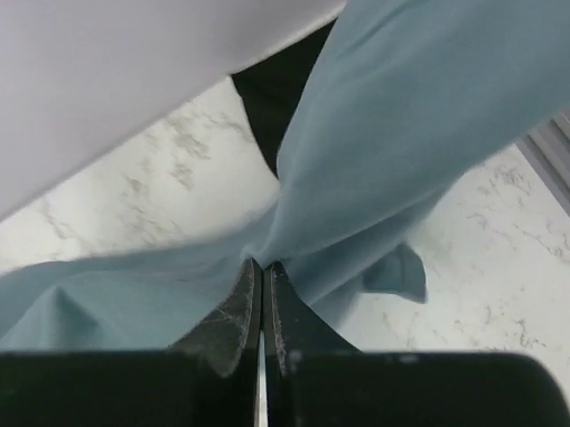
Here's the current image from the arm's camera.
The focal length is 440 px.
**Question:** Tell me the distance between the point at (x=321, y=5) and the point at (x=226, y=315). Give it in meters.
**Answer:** They're about 0.579m apart.

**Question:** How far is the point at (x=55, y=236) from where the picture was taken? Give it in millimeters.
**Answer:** 665mm, roughly.

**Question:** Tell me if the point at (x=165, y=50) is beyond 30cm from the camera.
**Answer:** yes

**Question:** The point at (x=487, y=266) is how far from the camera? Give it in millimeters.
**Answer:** 438mm, roughly.

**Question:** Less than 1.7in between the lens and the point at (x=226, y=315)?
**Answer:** no

